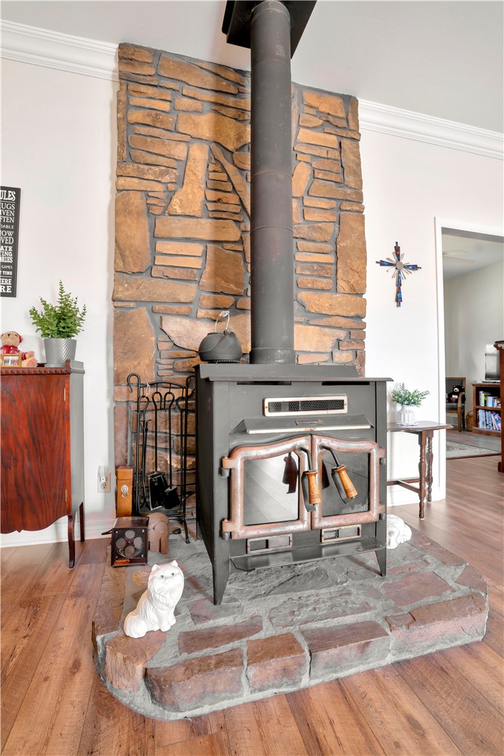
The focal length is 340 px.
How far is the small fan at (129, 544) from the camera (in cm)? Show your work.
Edges: (129, 517), (129, 565)
Real size ≈ 21.5 cm
Apparent size = 565 − 517 = 48 px
Depth = focal length × real size ÷ apparent size = 340 × 21.5 ÷ 48 = 152.3 cm
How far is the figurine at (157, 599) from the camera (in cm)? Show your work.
Edges: (175, 560), (134, 638)
Real size ≈ 28.7 cm
Apparent size = √((175 − 134)² + (638 − 560)²) = 88 px
Depth = focal length × real size ÷ apparent size = 340 × 28.7 ÷ 88 = 110.9 cm
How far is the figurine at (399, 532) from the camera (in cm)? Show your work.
Edges: (392, 514), (392, 549)
Real size ≈ 17.8 cm
Apparent size = 549 − 514 = 35 px
Depth = focal length × real size ÷ apparent size = 340 × 17.8 ÷ 35 = 172.9 cm
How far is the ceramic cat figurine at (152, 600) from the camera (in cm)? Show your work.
Edges: (175, 560), (134, 638)
Real size ≈ 28.7 cm
Apparent size = √((175 − 134)² + (638 − 560)²) = 88 px
Depth = focal length × real size ÷ apparent size = 340 × 28.7 ÷ 88 = 110.9 cm
